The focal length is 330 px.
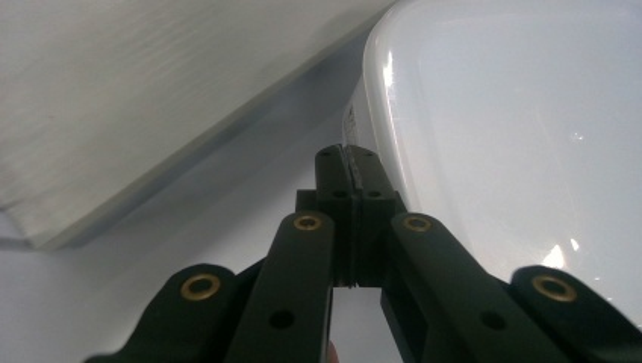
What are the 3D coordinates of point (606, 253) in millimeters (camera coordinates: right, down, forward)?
(142, 36, 162)

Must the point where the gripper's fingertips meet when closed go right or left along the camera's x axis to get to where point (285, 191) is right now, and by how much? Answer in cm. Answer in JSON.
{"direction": "left", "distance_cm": 2.1}

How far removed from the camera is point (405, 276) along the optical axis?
7.0 cm

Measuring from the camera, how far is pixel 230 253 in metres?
0.14

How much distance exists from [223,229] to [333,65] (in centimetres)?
9.7

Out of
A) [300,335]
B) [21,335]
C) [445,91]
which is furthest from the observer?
[445,91]

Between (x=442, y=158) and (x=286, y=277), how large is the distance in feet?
0.36

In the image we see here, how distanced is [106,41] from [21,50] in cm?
3.1

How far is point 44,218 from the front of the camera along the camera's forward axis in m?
0.12

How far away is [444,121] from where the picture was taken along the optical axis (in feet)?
0.51

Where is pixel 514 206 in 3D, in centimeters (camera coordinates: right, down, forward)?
(9.4, 1.2, 15.9)

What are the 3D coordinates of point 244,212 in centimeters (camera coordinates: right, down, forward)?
(-3.3, 1.3, 14.4)

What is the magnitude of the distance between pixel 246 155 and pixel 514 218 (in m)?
0.13

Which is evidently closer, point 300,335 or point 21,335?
point 300,335

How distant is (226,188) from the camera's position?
0.475 feet

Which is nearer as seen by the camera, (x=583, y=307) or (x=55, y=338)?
(x=583, y=307)

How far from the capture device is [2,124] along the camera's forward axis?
124 mm

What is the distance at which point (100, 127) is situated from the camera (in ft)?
0.42

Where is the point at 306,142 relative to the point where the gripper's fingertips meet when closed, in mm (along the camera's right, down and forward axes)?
(-12, -14, 48)

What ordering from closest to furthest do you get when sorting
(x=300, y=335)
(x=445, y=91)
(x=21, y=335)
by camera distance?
(x=300, y=335)
(x=21, y=335)
(x=445, y=91)

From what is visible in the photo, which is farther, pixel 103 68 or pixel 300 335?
pixel 103 68

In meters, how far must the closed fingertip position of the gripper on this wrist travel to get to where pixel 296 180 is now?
0.05

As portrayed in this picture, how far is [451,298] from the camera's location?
5.6 cm

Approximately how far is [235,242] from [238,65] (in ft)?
0.26

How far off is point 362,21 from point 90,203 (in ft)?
0.48

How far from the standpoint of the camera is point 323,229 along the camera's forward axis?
7.7 cm

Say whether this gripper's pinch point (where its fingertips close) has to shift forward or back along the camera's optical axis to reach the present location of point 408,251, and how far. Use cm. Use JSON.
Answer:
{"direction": "back", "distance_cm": 3.9}
